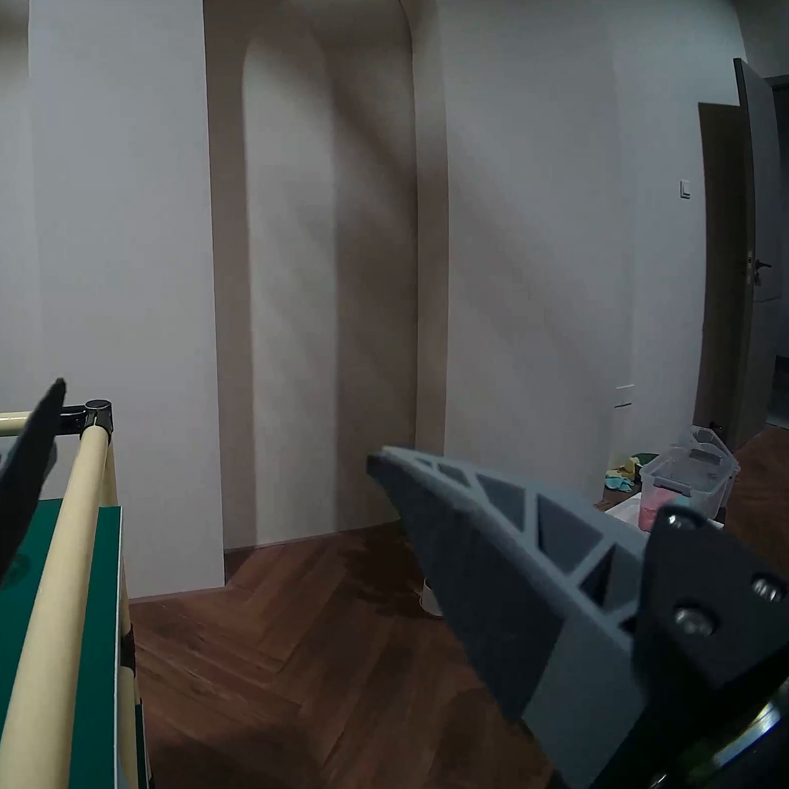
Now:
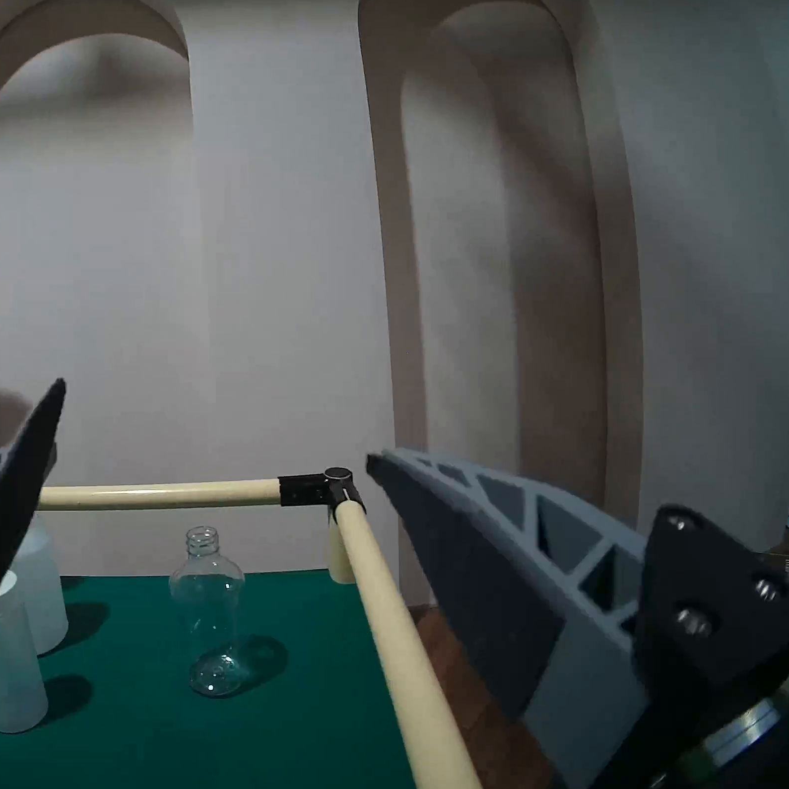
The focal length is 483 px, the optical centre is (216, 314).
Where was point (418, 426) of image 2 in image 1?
[243, 378]
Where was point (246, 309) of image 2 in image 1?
[77, 262]
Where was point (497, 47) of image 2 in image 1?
[341, 26]
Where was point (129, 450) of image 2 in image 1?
out of view
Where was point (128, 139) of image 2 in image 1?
out of view
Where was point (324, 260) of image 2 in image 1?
[156, 217]
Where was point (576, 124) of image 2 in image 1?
[407, 106]
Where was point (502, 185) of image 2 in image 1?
[332, 158]
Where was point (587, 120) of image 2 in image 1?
[418, 103]
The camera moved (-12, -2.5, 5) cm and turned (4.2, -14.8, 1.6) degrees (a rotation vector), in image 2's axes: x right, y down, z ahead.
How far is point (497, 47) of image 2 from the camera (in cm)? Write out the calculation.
Same point in image 1: (341, 26)
Lens distortion: too large to triangulate
Depth ≈ 146.9 cm
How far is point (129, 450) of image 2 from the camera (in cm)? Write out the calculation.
Same point in image 1: out of view, so can't triangulate
Depth ≈ 158.0 cm
